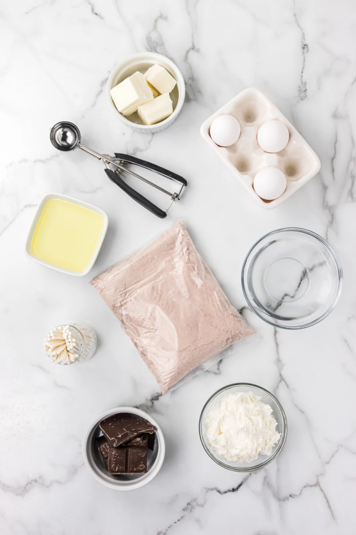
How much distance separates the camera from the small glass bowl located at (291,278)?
73.4 cm.
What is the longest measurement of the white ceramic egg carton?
15.0 cm.
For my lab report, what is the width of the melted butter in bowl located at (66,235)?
12.2 cm.
